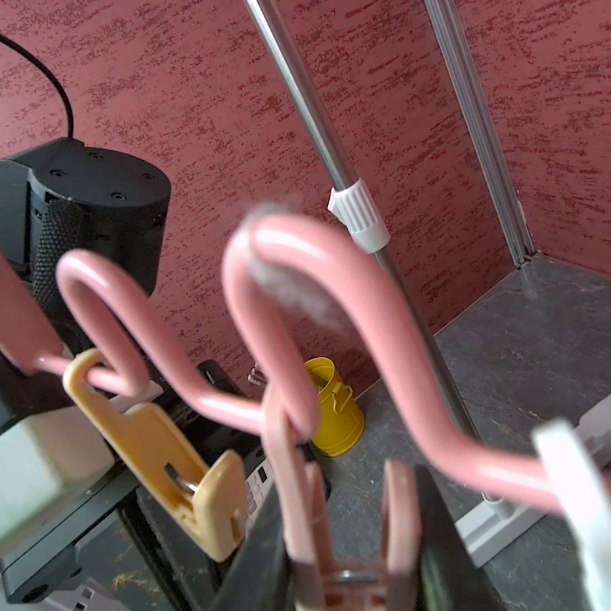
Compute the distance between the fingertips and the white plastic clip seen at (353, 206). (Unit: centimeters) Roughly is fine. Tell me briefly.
Close to 23 cm.

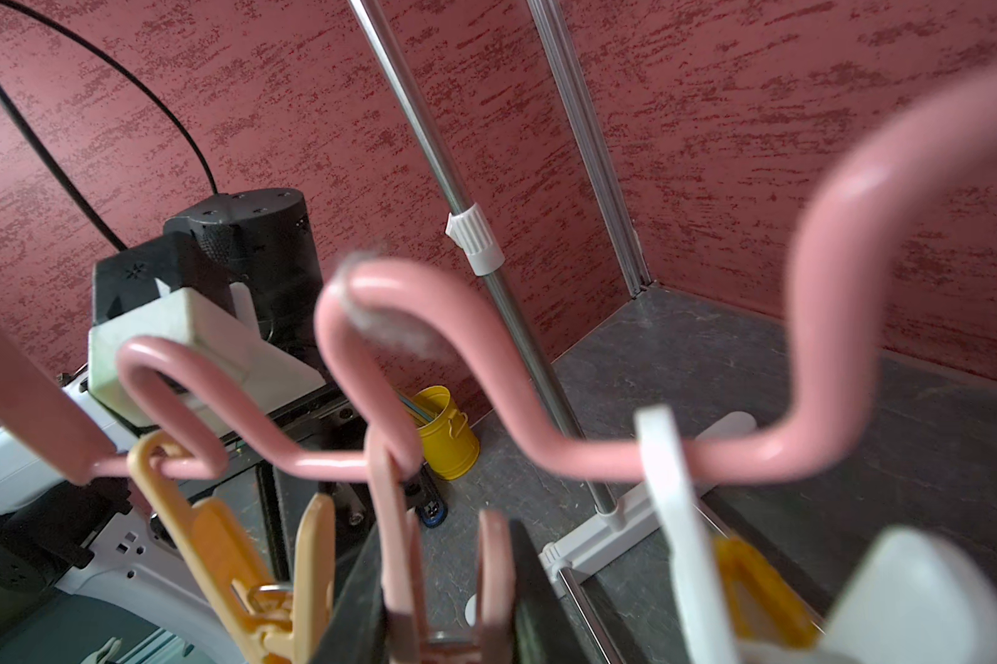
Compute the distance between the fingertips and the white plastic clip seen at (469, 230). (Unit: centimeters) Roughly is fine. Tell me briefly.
Close to 25 cm.

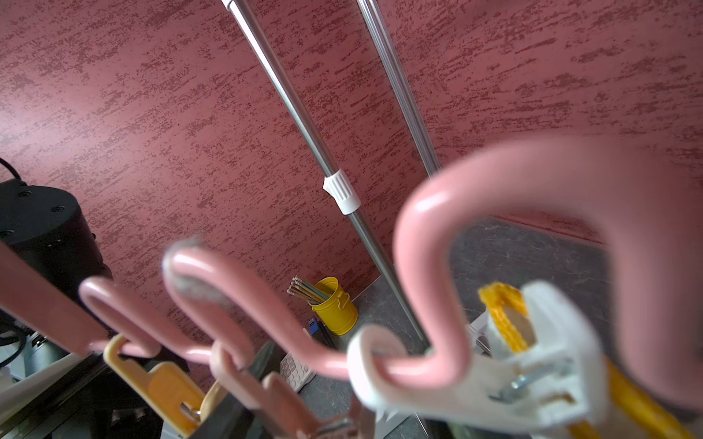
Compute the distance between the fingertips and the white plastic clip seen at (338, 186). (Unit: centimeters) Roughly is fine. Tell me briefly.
Close to 22 cm.

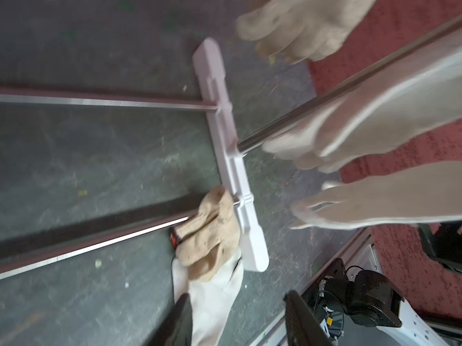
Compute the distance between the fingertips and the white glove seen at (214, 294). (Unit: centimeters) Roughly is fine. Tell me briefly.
Close to 28 cm.

